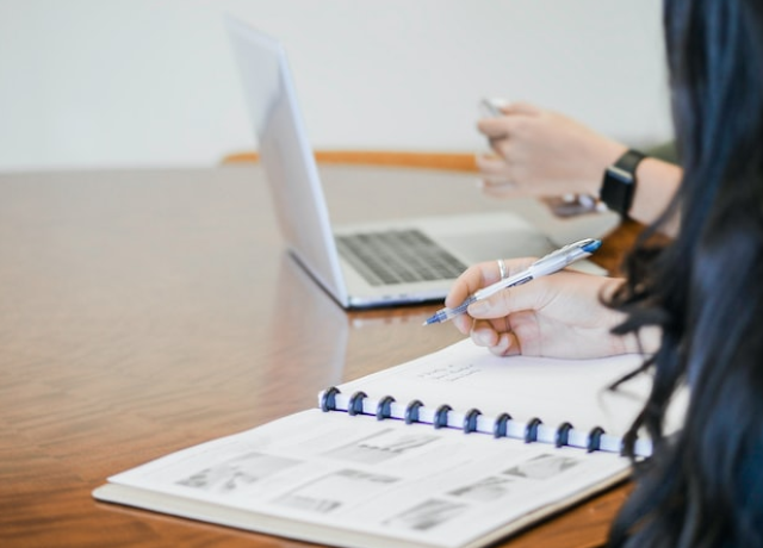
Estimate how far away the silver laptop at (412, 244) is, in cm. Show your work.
Edge pixels: (226, 22), (547, 251)
Actual span ≈ 35.7 cm
Span in pixels = sqrt((547 - 226)^2 + (251 - 22)^2) = 394 px
Focal length ≈ 2060 px
Distance = focal length * actual span / span in pixels = 2060 * 35.7 / 394 = 186.7 cm
